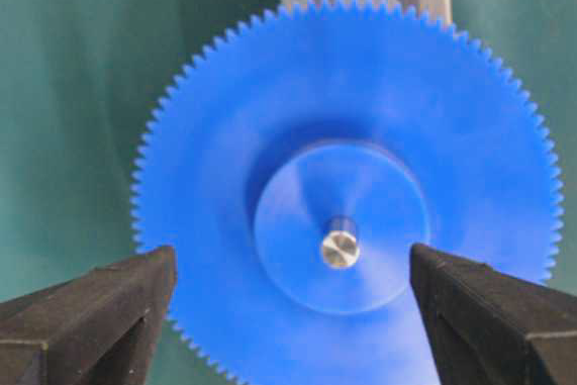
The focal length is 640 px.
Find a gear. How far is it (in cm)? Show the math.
Pixel: (338, 134)
Endpoints: (195, 347), (485, 49)
Apparent size = sqrt((485 - 195)**2 + (347 - 49)**2) = 416 px
True size ~ 15.2 cm
Distance = focal length * true size / apparent size = 640 * 15.2 / 416 = 23.4 cm
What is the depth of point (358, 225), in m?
0.224
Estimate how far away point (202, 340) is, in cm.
24.8
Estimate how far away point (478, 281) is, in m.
0.124
